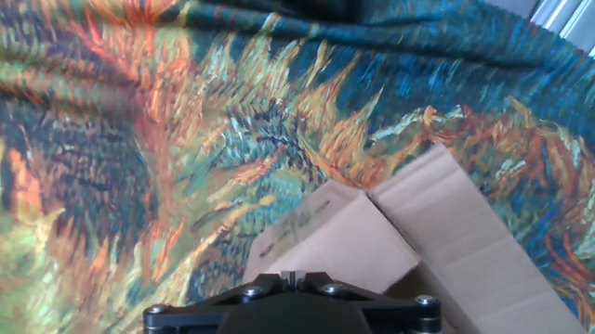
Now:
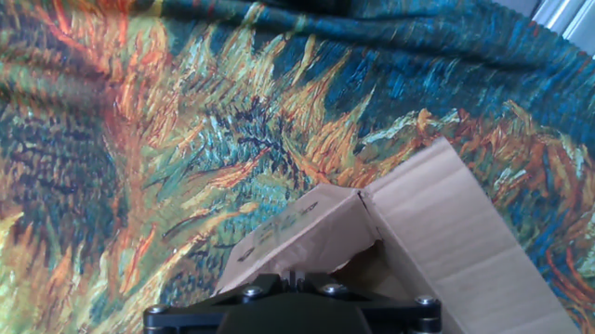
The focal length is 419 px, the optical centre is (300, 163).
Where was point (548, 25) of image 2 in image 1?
[546, 25]
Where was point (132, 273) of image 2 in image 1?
[163, 261]
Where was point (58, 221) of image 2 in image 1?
[95, 215]
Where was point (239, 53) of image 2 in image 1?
[256, 59]
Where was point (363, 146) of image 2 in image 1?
[373, 142]
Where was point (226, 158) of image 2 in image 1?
[246, 155]
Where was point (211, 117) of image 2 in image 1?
[232, 118]
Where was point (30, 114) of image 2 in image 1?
[67, 119]
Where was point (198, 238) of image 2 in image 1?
[222, 229]
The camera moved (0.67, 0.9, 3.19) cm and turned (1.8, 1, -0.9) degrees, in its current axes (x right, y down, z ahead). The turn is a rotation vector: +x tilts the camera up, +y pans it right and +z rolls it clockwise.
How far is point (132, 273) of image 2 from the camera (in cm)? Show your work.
Match in image 1: (163, 261)
Lens distortion: small
Corrected for the turn = (163, 261) rotated by (-1.8, -1, 0.9) degrees = (152, 273)
Parallax in x = 152 - 132 = 20 px
Pixels from centre = 152 - 300 = -148 px
Depth = (focal length * move right - pixels from centre * move ahead) / parallax = (419 * 0.67 - (-148) * 3.19) / 20 = (280.73 - (-472.12)) / 20 = 752.85 / 20 = 37.6 cm
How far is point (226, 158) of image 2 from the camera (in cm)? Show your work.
Match in image 1: (246, 155)
Lens distortion: small
Corrected for the turn = (246, 155) rotated by (-1.8, -1, 0.9) degrees = (239, 167)
Parallax in x = 239 - 226 = 13 px
Pixels from centre = 239 - 300 = -61 px
Depth = (focal length * move right - pixels from centre * move ahead) / parallax = (419 * 0.67 - (-61) * 3.19) / 13 = (280.73 - (-194.59)) / 13 = 475.32 / 13 = 36.6 cm
